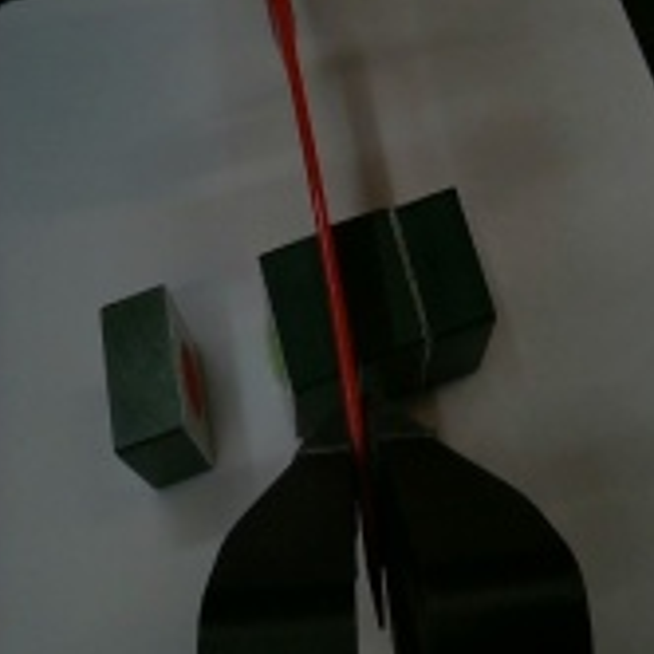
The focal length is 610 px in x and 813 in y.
Prompt: At what distance from the camera does the sushi roll at (392,301) appear in inches?
Response: 6.4 inches

Prompt: At what distance from the camera does the spot at (124,624) appear in inches?
Response: 6.8 inches

Prompt: At what distance from the camera does the spot at (399,242) appear in inches?
Response: 6.6 inches

Prompt: At what distance from the camera does the spot at (419,518) appear in inches?
Response: 3.6 inches

Prompt: At what distance from the camera does the spot at (88,33) appear in inches?
Response: 9.9 inches

Prompt: At what distance from the camera does the spot at (364,261) appear in inches?
Response: 6.5 inches

Prompt: What's the range from the camera to the spot at (348,37) in inches?
Response: 9.3 inches

Prompt: Work out how far the spot at (325,84) is from the camera's viewpoint. Measure in inches.
Response: 9.0 inches

